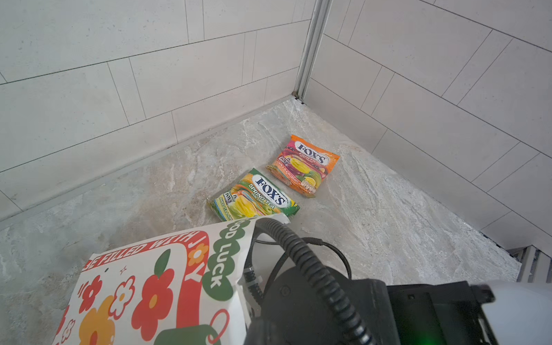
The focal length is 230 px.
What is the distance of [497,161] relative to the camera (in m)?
0.569

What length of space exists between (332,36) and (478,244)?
0.622m

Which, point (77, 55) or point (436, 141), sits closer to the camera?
point (77, 55)

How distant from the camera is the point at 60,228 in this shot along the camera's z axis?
1.257 ft

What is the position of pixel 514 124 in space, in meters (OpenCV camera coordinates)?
(0.493, -0.089, 0.534)

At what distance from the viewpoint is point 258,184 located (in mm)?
504

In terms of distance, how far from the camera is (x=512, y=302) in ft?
0.460

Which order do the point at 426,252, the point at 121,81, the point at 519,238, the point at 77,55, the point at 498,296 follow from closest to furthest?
the point at 498,296
the point at 77,55
the point at 121,81
the point at 426,252
the point at 519,238

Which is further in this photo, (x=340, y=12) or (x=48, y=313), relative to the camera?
(x=340, y=12)

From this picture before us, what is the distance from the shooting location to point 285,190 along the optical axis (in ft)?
1.784

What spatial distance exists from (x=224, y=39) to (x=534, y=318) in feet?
1.979

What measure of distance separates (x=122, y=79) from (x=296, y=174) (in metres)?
0.385

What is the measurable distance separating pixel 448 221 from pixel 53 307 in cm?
79.6

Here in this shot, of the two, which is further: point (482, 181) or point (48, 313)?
point (482, 181)

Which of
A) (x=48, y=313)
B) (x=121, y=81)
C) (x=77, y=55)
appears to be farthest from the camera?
(x=121, y=81)

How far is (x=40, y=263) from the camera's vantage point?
34.1 centimetres

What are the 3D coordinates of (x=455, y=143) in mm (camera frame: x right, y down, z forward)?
(438, -62, 612)

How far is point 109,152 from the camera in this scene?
18.99 inches

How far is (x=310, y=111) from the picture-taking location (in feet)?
2.535

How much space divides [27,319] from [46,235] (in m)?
0.132

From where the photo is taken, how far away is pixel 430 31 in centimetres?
57.5

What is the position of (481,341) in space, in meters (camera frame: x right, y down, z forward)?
(0.125, 0.096, 0.139)

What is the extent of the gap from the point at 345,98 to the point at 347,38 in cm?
14.7
